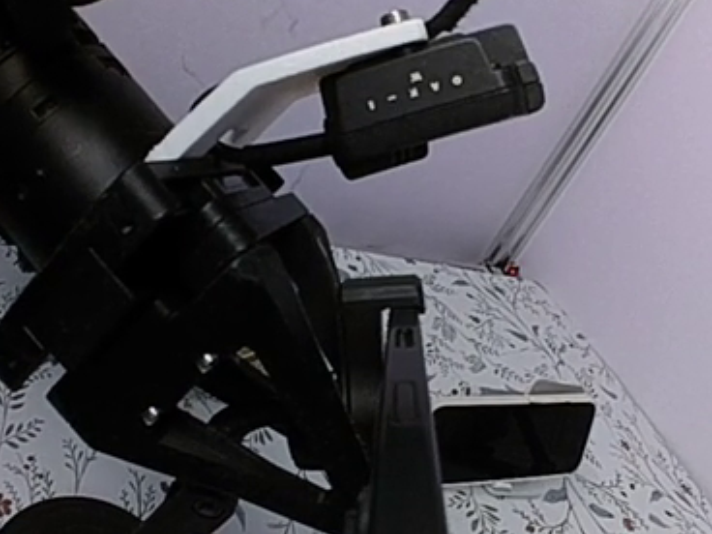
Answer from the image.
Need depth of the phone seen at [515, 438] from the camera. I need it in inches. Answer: 19.2 in
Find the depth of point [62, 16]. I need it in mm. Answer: 152 mm
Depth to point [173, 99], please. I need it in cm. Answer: 62.5 cm
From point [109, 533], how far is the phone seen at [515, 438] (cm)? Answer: 30.9 cm
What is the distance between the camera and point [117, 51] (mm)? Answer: 571 mm
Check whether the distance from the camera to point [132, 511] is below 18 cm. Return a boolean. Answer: false
